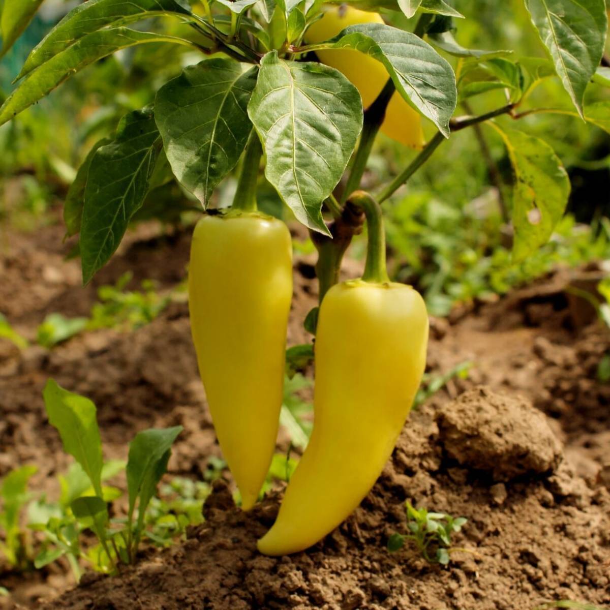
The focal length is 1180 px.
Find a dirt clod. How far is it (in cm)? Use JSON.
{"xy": [497, 435], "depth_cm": 55.3}
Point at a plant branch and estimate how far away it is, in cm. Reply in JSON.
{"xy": [435, 145], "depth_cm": 54.3}
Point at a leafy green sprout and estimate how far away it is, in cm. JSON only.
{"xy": [91, 461], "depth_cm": 57.4}
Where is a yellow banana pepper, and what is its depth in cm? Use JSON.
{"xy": [242, 333], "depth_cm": 50.9}
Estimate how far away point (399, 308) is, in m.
0.50
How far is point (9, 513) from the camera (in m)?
0.65
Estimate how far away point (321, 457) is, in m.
0.51
